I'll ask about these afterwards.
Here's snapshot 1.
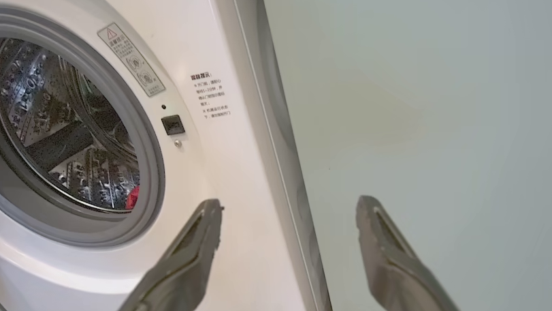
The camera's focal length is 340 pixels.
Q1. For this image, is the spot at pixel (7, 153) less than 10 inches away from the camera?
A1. no

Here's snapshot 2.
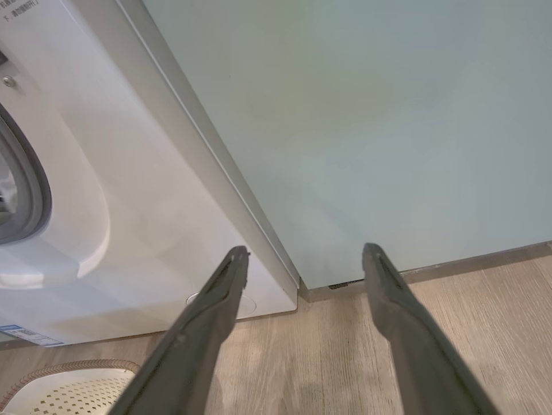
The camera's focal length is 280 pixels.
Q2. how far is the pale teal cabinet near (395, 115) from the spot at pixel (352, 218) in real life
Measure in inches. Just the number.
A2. 5.0

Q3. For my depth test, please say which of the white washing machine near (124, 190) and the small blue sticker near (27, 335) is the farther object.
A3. small blue sticker

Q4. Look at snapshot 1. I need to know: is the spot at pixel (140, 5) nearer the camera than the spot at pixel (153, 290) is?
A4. no

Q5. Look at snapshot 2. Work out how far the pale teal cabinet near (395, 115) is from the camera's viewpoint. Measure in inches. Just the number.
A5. 8.7

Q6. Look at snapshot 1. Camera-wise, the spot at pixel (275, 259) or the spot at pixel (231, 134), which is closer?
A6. spot at pixel (231, 134)

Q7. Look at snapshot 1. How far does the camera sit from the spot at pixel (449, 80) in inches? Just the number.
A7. 11.8

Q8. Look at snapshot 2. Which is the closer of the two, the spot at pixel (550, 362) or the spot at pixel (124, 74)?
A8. spot at pixel (124, 74)

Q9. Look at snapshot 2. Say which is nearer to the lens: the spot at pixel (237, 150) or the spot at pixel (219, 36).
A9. spot at pixel (219, 36)

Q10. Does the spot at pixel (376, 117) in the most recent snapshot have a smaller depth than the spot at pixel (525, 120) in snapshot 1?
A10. yes

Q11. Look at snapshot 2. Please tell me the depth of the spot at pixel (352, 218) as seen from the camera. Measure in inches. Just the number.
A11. 12.2

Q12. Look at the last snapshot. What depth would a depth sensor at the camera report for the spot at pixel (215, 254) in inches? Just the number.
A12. 14.1

